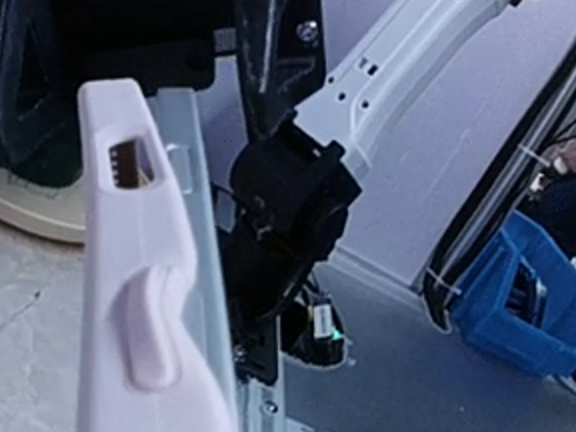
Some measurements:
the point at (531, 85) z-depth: 74.0cm
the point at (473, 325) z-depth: 75.8cm
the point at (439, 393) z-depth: 63.1cm
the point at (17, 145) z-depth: 16.6cm
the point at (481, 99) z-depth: 74.4cm
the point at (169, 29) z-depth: 21.7cm
